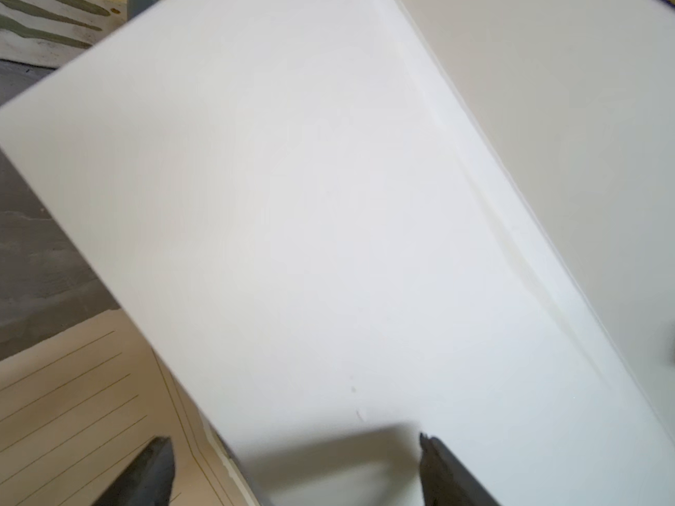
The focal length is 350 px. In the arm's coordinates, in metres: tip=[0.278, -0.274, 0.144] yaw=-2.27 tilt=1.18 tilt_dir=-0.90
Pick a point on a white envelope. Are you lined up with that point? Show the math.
White envelope: pixel (327, 201)
Going straight down, the gripper lands at: (290, 456)
Offset right in the image ≈ -0.010 m (measured parallel to the ground, though from here the point appears right of the landing spot)
Offset up in the image ≈ 0.048 m
Image right, in the arm's axes = (cos(yaw), sin(yaw)) = (cos(-2.27), sin(-2.27)) = (-0.644, -0.765)
Image up, in the arm's axes = (-sin(yaw), cos(yaw)) = (0.765, -0.644)
Move = offset right · image right + offset up · image up = -0.010 · (-0.644, -0.765) + 0.048 · (0.765, -0.644) = (0.043, -0.023) m
Goal = tip + move = (0.278, -0.274) + (0.043, -0.023) = (0.321, -0.297) m
Length of the move = √(0.043² + (-0.023)²) = 0.049 m
Lined up (within 0.02 m)? 0.049 ≥ 0.02, so no
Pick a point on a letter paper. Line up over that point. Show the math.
Letter paper: pixel (5, 443)
Going straight down, the gripper lands at: (290, 456)
Offset right in the image ≈ -0.086 m
Offset up in the image ≈ 0.015 m
Image right, in the arm's axes = (cos(yaw), sin(yaw)) = (cos(-2.27), sin(-2.27)) = (-0.644, -0.765)
Image up, in the arm's axes = (-sin(yaw), cos(yaw)) = (0.765, -0.644)
Move = offset right · image right + offset up · image up = -0.086 · (-0.644, -0.765) + 0.015 · (0.765, -0.644) = (0.067, 0.056) m
Goal = tip + move = (0.278, -0.274) + (0.067, 0.056) = (0.345, -0.218) m
Length of the move = √(0.067² + 0.056²) = 0.087 m
Lined up to begin with (within 0.02 m)? 0.087 ≥ 0.02, so no
